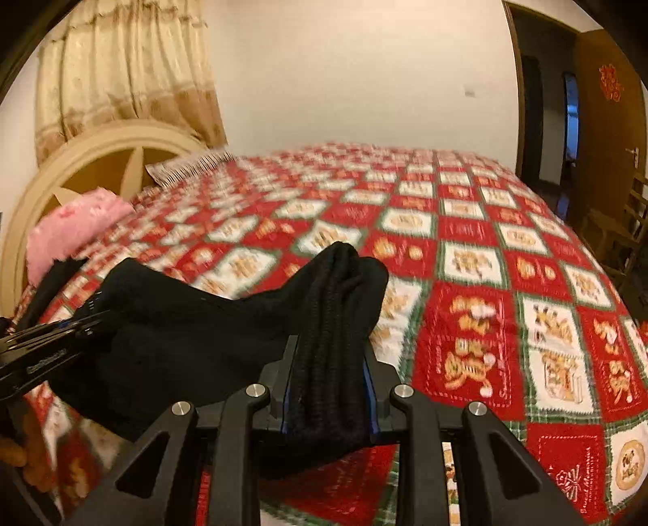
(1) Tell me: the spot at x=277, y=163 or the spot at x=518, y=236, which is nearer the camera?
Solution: spot at x=518, y=236
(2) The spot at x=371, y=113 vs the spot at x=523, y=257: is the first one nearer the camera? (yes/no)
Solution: no
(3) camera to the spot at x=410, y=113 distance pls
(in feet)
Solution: 4.8
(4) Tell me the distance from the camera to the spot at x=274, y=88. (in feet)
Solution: 5.0
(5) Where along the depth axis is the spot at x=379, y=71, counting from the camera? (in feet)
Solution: 4.3
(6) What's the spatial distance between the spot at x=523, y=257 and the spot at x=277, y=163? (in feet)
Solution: 3.0
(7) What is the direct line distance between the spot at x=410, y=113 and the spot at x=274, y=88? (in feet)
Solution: 3.5
